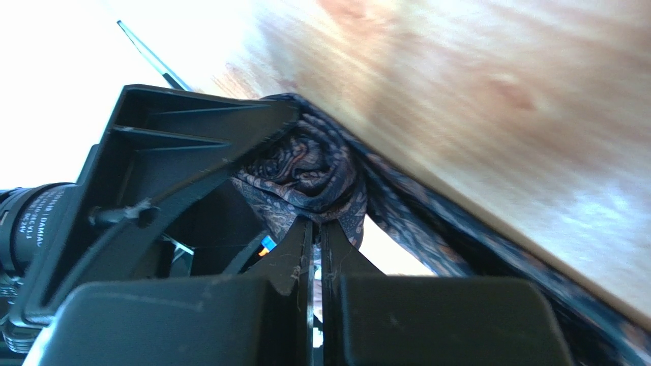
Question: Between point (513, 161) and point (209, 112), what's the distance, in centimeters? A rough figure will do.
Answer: approximately 13 centimeters

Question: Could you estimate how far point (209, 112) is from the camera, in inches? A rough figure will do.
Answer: approximately 6 inches

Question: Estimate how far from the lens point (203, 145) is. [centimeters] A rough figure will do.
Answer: approximately 15 centimeters

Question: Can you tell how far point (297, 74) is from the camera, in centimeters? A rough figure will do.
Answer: approximately 14 centimeters

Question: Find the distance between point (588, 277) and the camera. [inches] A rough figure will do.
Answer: approximately 3 inches

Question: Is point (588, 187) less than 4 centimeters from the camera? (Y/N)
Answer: N

